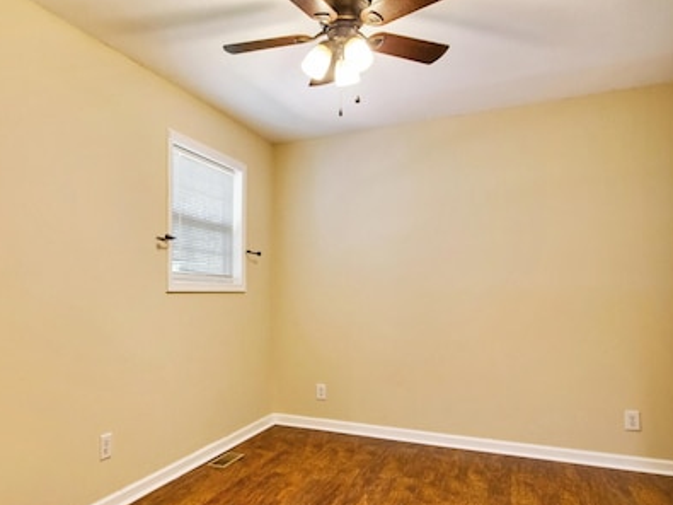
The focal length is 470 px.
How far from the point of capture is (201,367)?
3.01m

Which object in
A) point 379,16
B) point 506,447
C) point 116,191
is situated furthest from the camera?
point 506,447

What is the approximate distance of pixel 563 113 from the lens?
11.6 ft

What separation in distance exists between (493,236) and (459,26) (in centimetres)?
154

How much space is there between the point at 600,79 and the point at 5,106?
328 centimetres

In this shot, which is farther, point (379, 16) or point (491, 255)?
point (491, 255)

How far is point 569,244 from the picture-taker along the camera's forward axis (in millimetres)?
3428

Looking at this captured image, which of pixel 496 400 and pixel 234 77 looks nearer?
pixel 234 77

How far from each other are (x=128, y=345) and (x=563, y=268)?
2.84 meters

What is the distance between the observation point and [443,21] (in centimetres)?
243

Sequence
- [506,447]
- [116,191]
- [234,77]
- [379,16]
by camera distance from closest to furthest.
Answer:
1. [379,16]
2. [116,191]
3. [234,77]
4. [506,447]

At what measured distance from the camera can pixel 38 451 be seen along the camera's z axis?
5.96ft

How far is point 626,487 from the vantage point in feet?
9.46

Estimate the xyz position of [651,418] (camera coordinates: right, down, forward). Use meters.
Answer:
(1.91, 1.05, 3.19)

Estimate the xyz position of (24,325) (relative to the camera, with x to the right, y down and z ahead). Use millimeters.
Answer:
(-1343, 309, 1811)

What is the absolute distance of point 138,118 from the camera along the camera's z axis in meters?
2.58

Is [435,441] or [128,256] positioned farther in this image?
[435,441]

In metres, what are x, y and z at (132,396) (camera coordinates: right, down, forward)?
(-1.13, 0.80, 2.39)

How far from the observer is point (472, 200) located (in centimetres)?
363

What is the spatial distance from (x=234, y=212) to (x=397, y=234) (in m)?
1.27

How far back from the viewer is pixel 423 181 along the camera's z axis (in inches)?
148

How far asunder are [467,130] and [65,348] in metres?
3.06

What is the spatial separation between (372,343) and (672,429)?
189 cm
